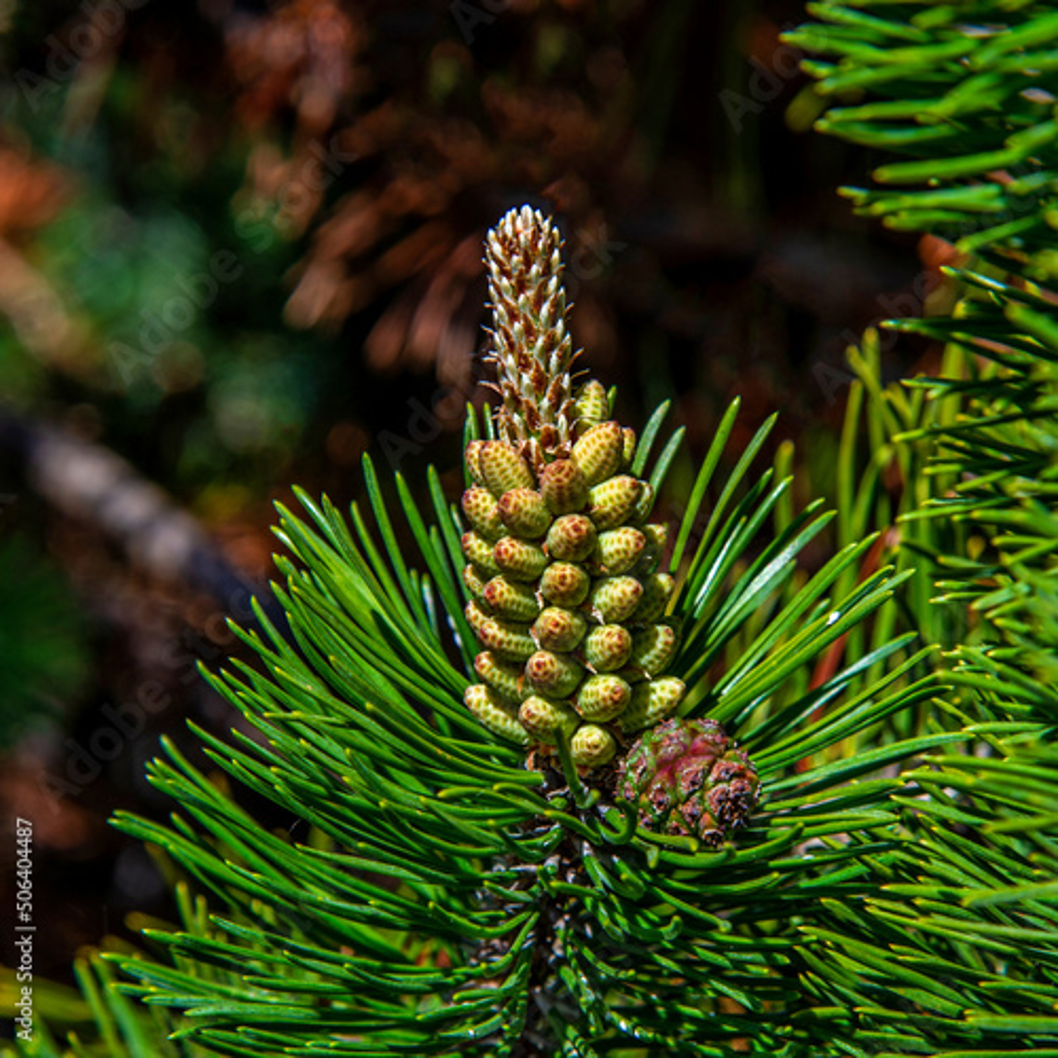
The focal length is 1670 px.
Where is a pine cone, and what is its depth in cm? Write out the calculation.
Location: (561, 534)
Edge pixels: (519, 212), (587, 767)
Size in the image = √((587 - 519)² + (767 - 212)²) = 559 px
Real size ≈ 7.8 cm
Distance from the camera = focal length × real size / size in the image = 1670 × 7.8 / 559 = 23.3 cm
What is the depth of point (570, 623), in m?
0.228
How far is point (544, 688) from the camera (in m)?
0.229
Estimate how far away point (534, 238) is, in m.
0.228
